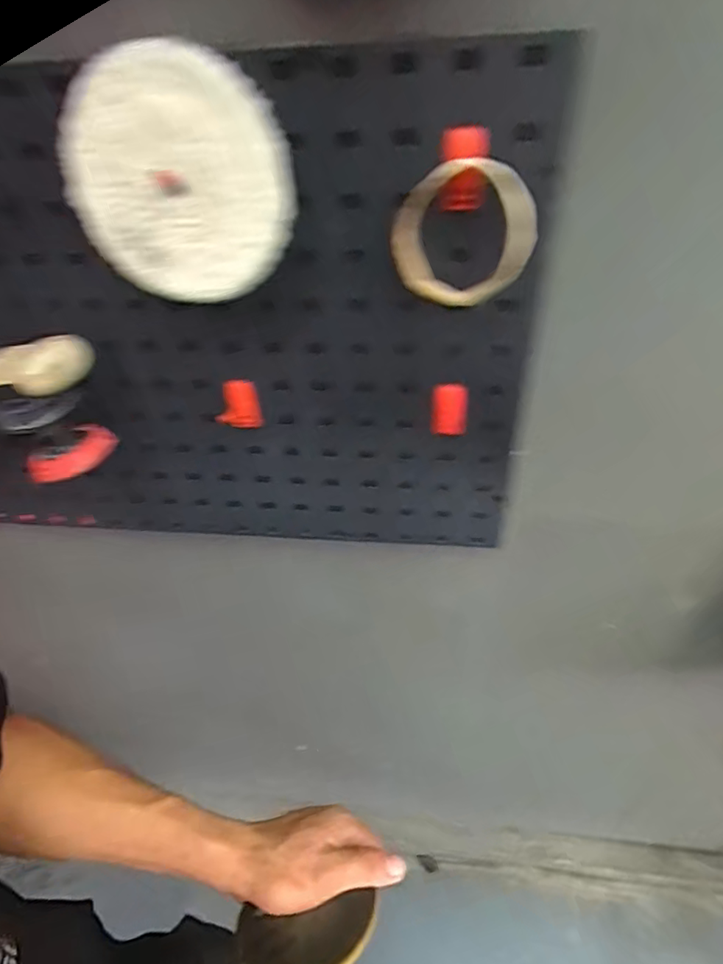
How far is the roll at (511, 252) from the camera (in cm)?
39.6
